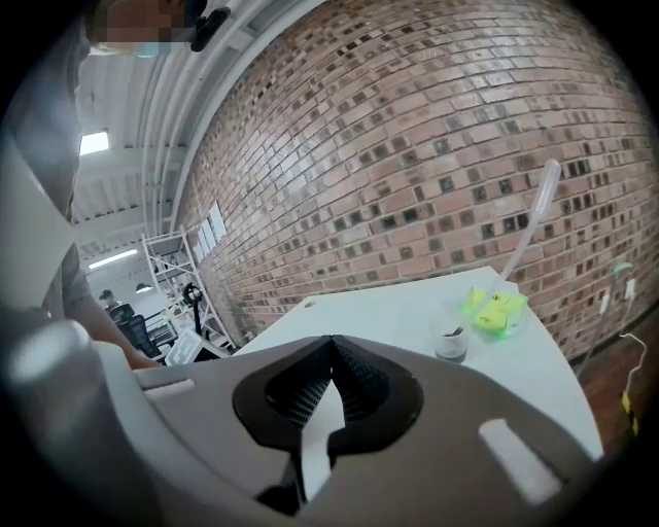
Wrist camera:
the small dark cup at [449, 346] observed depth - 17.5 cm
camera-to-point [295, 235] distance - 73.8 cm
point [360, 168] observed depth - 50.5 cm
